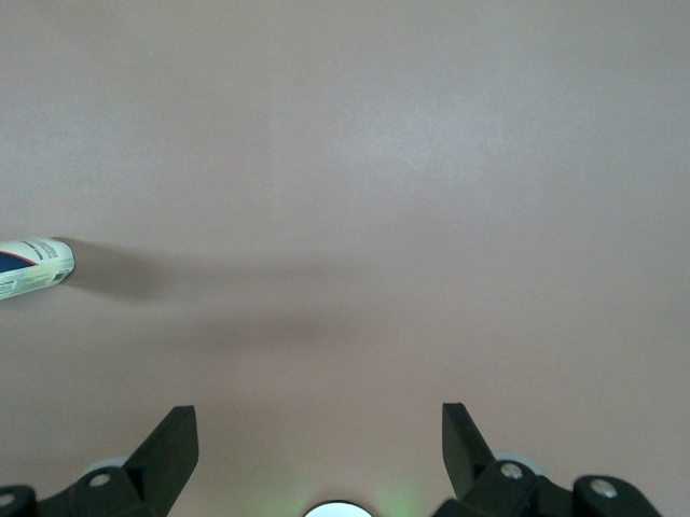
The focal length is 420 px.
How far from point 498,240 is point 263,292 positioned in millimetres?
363

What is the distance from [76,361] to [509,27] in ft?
2.711

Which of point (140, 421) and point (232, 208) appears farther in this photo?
point (140, 421)

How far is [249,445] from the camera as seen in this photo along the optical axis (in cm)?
68.4

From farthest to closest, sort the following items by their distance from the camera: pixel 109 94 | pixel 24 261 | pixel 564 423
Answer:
1. pixel 564 423
2. pixel 109 94
3. pixel 24 261

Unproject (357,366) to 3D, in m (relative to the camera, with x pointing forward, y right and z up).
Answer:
(0.657, 0.016, -0.168)

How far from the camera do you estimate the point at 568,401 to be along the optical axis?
658 millimetres

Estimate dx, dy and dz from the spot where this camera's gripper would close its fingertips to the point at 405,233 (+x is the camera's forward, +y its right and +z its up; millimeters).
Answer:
(458, 98, 100)

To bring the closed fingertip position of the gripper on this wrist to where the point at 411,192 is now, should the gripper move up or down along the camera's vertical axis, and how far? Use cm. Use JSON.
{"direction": "up", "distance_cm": 15.9}

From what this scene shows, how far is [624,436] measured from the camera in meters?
0.665

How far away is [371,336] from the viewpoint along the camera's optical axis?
0.649 metres

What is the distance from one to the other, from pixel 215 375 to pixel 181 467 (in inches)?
22.17

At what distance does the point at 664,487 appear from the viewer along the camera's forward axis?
26.67 inches

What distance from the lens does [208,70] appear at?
0.591m

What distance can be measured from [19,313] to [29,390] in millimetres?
130

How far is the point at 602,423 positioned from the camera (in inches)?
26.09

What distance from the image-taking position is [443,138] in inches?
23.54

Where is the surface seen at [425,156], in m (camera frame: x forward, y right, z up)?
(0.603, 0.113, 0.150)

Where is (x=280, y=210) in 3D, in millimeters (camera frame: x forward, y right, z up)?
(620, -99, 74)

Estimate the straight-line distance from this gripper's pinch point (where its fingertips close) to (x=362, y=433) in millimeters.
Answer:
560

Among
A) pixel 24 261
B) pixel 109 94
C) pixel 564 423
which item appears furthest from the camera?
pixel 564 423

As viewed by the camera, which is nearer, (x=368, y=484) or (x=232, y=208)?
(x=232, y=208)

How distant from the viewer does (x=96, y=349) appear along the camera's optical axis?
0.663 m

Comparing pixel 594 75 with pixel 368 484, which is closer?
pixel 594 75

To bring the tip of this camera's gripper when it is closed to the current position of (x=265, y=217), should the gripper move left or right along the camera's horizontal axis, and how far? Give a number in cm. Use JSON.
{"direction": "left", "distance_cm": 11.1}

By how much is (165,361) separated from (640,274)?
74.7 centimetres

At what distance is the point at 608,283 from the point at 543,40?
36.6cm
